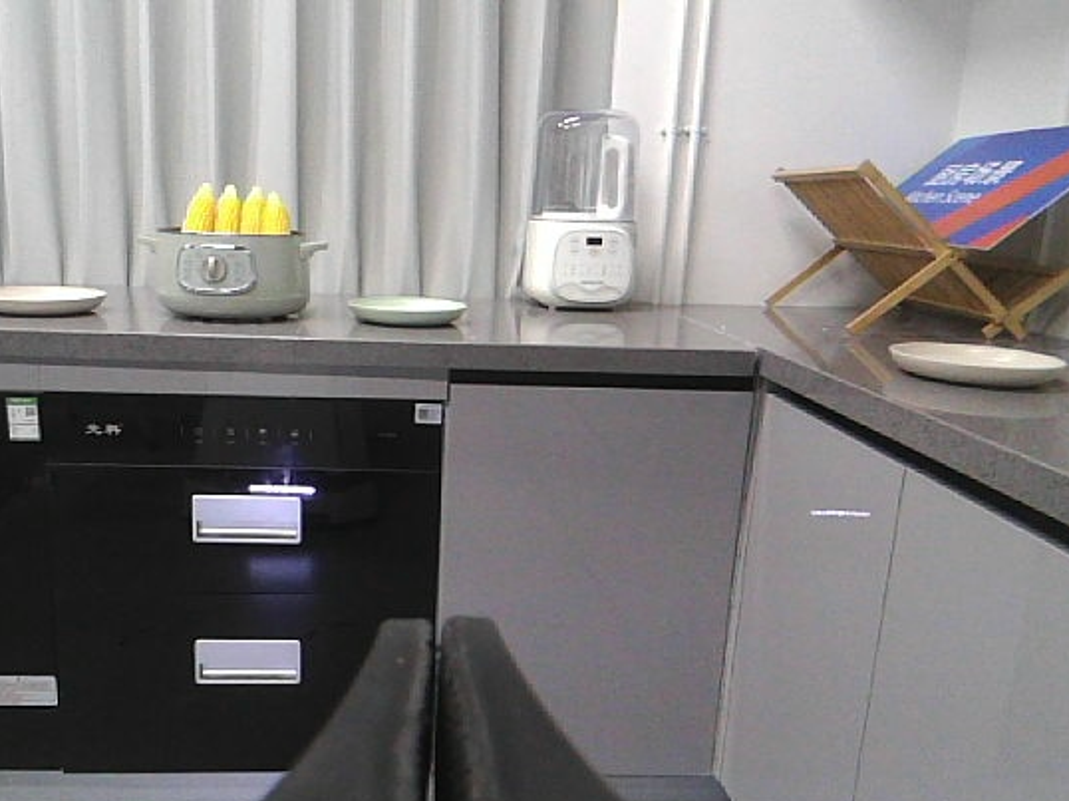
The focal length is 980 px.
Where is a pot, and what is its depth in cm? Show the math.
Pixel: (217, 277)
Endpoints: (150, 271), (307, 278)
Size in the image = √((307 - 150)² + (278 - 271)²) = 157 px
Actual size ≈ 24.4 cm
Depth = focal length · actual size / size in the image = 980 · 24.4 / 157 = 152.3 cm
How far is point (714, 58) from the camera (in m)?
1.93
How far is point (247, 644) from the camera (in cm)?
155.1
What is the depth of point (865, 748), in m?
1.12
